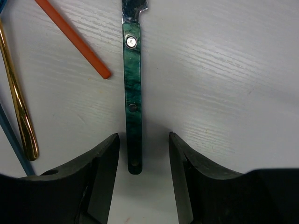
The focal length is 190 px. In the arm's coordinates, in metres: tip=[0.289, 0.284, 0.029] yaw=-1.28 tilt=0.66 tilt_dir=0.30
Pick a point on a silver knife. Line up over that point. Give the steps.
Silver knife: at (132, 102)
Spot straight below the gripper: (143, 137)
Gap right in the picture ~ -0.007 m
Gap up in the picture ~ 0.029 m
Picture right, in the arm's axes = (cos(yaw), sin(yaw)) = (cos(-1.28), sin(-1.28)) = (0.287, -0.958)
Picture up, in the arm's axes = (-sin(yaw), cos(yaw)) = (0.958, 0.287)
Move = gap right * picture right + gap up * picture up = -0.007 * (0.287, -0.958) + 0.029 * (0.958, 0.287) = (0.026, 0.015) m
Target = tip + move = (0.289, 0.284) + (0.026, 0.015) = (0.315, 0.299) m
Length of the move = sqrt(0.026**2 + 0.015**2) = 0.030 m
Already lined up (within 0.02 m)? 0.030 >= 0.02, so no
